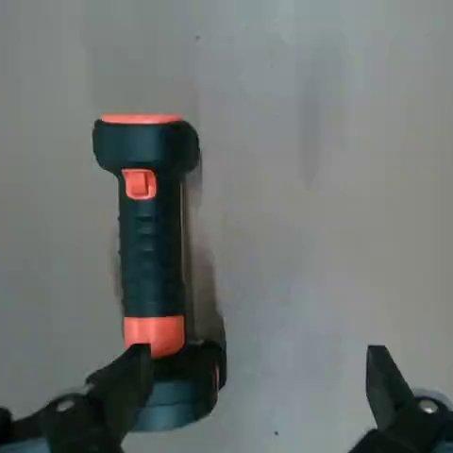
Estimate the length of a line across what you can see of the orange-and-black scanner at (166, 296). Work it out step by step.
Actual size: about 15.4 cm
Edges: (142, 115), (183, 424)
Size in pixels = sqrt((183 - 142)^2 + (424 - 115)^2) = 312 px
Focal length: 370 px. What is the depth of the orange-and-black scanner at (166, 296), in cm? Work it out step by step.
Distance = focal length * actual size / size in pixels = 370 * 15.4 / 312 = 18.3 cm
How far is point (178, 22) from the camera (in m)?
0.22
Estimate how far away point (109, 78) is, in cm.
22.4
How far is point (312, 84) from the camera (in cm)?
23.4
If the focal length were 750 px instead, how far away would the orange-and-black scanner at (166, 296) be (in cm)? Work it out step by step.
Distance = focal length * actual size / size in pixels = 750 * 15.4 / 312 = 37.0 cm
